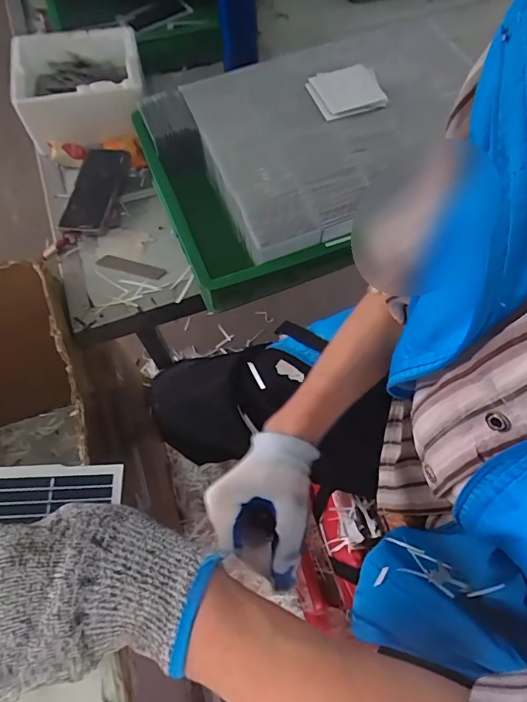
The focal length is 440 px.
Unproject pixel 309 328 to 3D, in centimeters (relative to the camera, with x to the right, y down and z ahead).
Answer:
(5.8, -2.9, 54.9)

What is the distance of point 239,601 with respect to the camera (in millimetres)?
223

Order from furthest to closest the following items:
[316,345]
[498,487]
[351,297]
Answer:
1. [351,297]
2. [316,345]
3. [498,487]

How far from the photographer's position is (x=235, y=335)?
1.164 metres

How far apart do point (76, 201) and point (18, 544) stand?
0.598m

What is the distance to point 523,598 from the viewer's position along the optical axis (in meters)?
0.318

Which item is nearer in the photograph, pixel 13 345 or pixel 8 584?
pixel 8 584

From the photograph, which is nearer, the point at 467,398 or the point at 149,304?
the point at 467,398

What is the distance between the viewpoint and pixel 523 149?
19.2 cm

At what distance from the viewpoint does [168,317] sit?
0.657m

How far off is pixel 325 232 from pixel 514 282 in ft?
1.245

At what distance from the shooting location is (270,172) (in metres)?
0.598

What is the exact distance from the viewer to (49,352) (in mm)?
882

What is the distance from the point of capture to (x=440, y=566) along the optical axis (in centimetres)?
37.5

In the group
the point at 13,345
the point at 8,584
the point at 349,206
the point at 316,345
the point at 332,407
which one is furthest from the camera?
the point at 13,345

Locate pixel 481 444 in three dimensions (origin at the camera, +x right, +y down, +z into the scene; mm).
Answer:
(124, 53, 249)

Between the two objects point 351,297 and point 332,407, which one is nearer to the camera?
point 332,407

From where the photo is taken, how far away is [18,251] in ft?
4.550

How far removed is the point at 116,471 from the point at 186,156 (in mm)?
563

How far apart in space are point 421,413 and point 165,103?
24.69 inches

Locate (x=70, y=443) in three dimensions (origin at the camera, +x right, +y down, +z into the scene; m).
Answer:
(-0.459, 0.220, 1.037)

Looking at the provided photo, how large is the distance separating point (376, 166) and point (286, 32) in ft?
1.975

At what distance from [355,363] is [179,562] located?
8.81 inches
